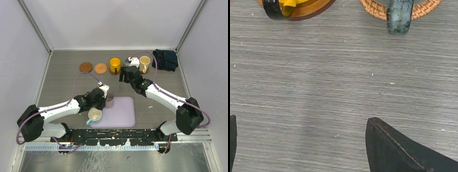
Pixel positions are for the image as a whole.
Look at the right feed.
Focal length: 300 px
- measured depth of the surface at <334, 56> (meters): 0.320
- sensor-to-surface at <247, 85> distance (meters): 0.321
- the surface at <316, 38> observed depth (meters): 0.325
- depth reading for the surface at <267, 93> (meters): 0.318
